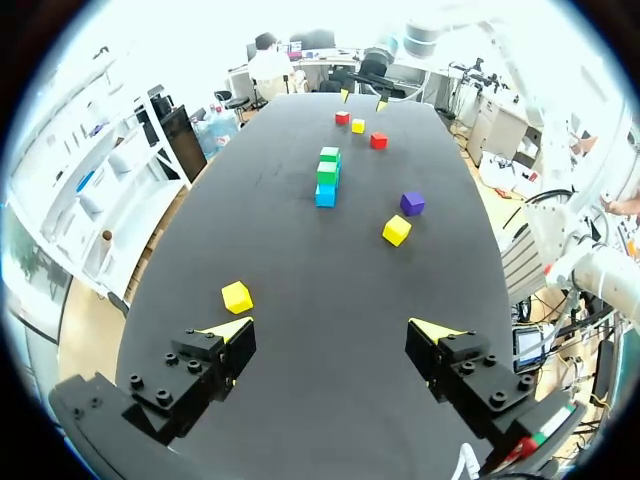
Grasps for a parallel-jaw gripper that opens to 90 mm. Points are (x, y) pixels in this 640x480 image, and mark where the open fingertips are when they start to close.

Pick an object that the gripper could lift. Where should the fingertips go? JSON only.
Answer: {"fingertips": [[398, 193], [424, 221]]}

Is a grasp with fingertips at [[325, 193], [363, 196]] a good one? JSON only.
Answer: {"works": false, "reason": "slips"}

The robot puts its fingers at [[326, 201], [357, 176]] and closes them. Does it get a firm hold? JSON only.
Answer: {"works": false, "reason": "slips"}

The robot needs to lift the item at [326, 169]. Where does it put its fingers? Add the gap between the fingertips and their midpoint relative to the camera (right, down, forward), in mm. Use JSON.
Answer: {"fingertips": [[312, 183], [341, 185]], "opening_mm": 52, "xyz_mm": [-5, -105, 357]}

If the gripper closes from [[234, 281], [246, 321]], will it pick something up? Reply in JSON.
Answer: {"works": true}

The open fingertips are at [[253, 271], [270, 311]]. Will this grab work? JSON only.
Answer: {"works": false, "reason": "misses"}

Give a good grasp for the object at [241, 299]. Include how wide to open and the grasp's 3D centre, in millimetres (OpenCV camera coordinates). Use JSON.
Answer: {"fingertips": [[224, 307], [256, 292]], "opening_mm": 54, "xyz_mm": [-128, 79, 274]}

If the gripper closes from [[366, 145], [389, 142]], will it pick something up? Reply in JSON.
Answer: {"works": true}

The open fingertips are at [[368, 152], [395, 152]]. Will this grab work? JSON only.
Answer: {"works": false, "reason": "misses"}

